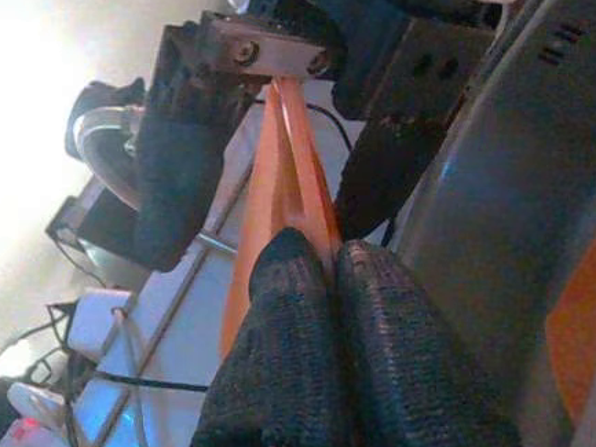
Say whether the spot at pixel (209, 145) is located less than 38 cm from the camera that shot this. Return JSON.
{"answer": true}
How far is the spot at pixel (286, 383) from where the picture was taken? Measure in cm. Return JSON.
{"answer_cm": 6.2}
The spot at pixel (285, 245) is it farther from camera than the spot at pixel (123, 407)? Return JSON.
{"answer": false}
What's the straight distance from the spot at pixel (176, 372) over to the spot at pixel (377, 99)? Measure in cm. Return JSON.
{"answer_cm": 49.5}
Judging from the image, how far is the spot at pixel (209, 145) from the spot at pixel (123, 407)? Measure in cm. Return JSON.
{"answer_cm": 46.2}
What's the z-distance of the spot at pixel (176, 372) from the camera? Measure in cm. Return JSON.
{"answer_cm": 57.7}
